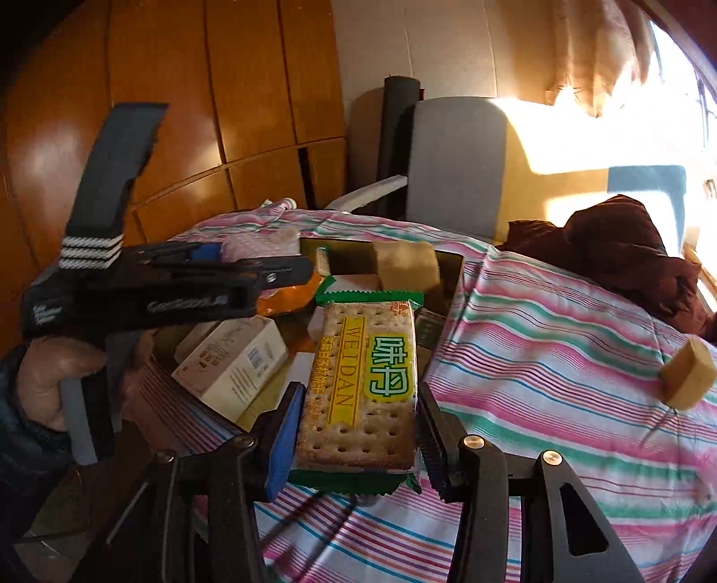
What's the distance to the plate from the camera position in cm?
No plate in this image
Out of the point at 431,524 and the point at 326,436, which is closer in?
point at 326,436
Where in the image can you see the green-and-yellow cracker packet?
365,381
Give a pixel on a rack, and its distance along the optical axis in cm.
Not in frame
